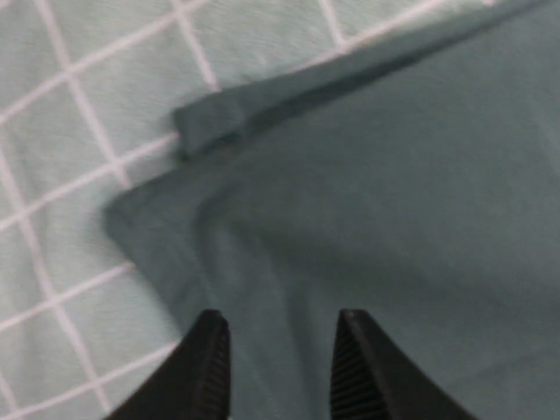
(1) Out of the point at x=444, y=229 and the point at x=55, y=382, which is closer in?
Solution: point at x=444, y=229
